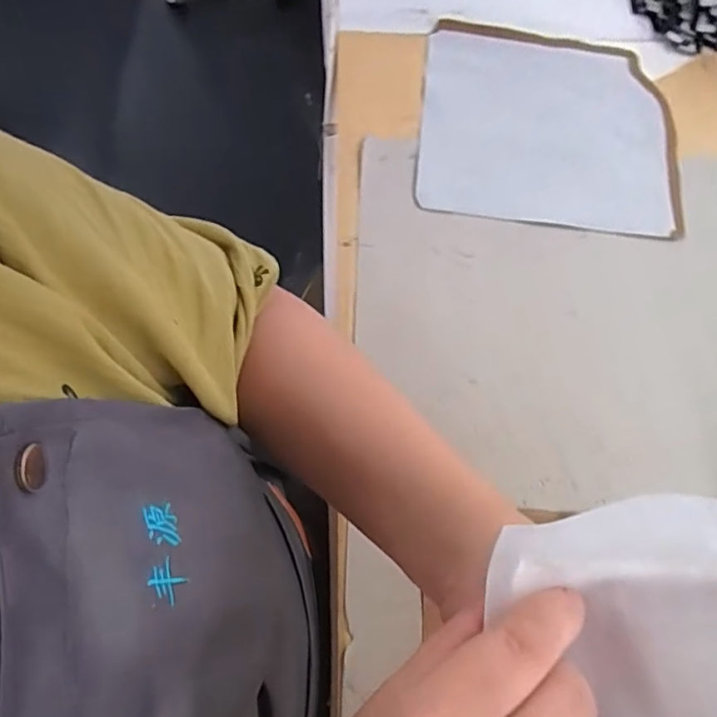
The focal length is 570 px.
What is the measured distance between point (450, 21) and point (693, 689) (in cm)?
61.1

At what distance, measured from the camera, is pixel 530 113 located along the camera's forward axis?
577mm

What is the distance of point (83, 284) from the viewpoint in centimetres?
20.4

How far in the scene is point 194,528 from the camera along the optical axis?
0.228 m

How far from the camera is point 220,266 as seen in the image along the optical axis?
29.5cm

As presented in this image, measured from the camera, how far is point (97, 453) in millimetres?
193

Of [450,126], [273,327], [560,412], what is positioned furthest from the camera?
[450,126]

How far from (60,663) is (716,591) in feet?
0.695

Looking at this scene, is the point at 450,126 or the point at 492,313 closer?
the point at 492,313

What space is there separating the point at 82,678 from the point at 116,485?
0.207 ft

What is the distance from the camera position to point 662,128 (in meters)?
0.570

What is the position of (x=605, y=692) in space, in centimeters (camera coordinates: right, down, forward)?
(8.9, 12.1, 19.8)

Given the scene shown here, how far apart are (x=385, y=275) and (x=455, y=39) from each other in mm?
280

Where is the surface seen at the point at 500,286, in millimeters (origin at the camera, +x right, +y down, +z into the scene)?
(117, -57, 488)

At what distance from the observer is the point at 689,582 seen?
19.0 cm

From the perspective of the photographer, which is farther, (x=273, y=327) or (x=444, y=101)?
(x=444, y=101)

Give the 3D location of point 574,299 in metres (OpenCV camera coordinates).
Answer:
(0.178, -0.046, 0.489)

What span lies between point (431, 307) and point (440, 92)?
23.7 centimetres

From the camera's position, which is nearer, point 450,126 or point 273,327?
point 273,327

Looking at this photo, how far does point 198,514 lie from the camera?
0.767 ft

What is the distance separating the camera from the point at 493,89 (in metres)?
0.581

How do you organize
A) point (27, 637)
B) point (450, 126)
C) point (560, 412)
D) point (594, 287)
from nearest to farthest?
point (27, 637)
point (560, 412)
point (594, 287)
point (450, 126)
